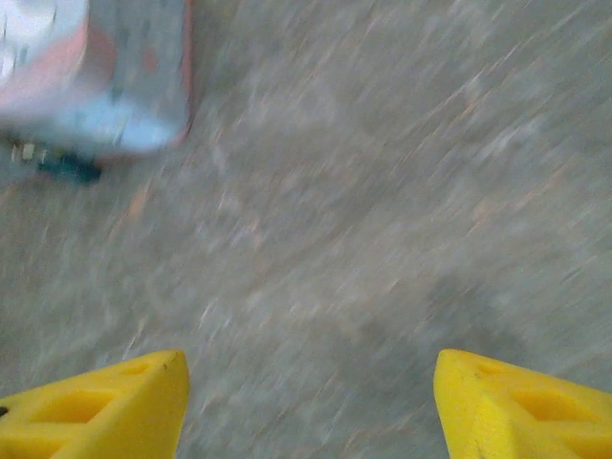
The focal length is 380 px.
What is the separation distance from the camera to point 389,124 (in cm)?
18.0

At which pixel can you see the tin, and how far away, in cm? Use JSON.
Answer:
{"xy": [116, 86], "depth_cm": 17.8}

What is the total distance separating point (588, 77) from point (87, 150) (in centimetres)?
26.0

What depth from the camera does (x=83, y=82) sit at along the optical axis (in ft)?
0.537

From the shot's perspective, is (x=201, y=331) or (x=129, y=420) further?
(x=201, y=331)

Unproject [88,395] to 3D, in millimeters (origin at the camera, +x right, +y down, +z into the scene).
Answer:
(-42, 32, 70)

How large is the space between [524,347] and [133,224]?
214 mm

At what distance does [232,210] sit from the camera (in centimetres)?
20.3

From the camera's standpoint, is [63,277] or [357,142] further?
[63,277]

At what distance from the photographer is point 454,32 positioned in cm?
17.7

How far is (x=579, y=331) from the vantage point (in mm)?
139

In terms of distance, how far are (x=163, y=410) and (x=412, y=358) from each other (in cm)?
10.9

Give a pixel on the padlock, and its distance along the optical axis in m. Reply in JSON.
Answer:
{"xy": [70, 169], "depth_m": 0.229}

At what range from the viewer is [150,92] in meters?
0.198

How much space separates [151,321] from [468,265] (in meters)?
0.168

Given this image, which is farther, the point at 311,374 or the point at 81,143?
the point at 81,143

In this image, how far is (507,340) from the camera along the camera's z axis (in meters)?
0.146

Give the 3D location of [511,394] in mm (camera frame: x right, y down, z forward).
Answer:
(38, 32, 70)

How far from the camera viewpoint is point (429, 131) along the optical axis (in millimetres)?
173
